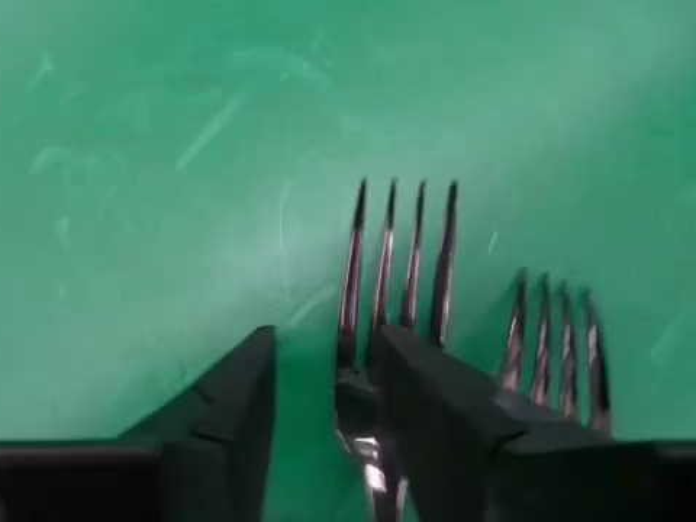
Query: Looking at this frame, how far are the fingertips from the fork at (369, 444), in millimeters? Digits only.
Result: 24
